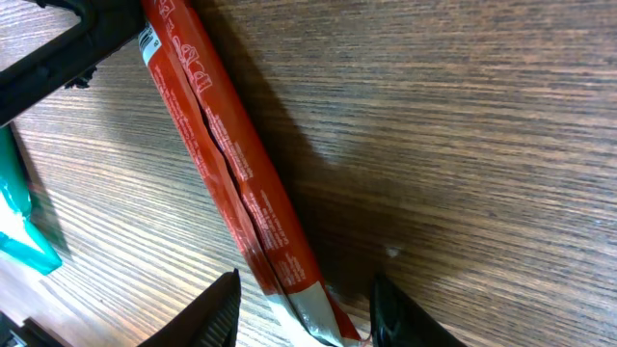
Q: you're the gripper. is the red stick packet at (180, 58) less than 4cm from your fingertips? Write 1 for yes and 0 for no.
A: 0
